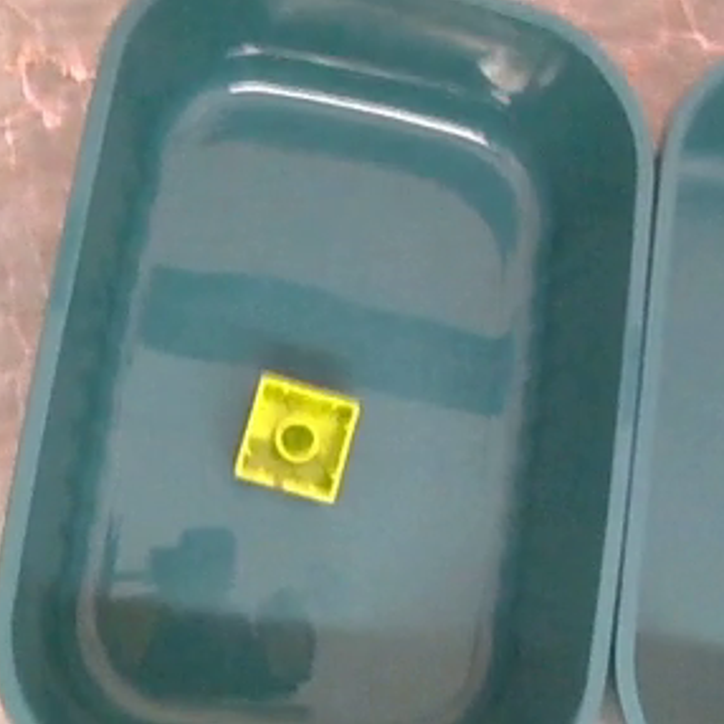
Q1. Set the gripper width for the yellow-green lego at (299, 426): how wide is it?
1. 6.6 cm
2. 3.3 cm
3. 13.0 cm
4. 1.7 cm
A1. 2. 3.3 cm

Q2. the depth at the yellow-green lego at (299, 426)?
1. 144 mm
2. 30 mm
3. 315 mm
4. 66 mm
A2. 3. 315 mm

